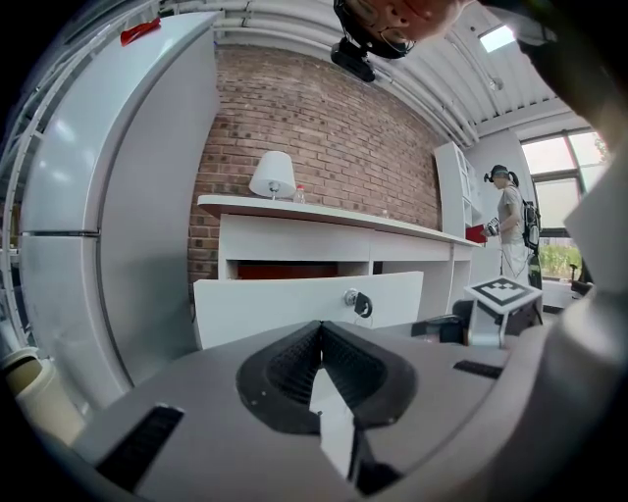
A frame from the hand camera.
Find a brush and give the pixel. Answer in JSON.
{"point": null}
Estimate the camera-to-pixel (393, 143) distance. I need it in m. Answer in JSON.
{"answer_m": 1.078}
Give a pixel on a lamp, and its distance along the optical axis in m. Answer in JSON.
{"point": [275, 176], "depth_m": 0.545}
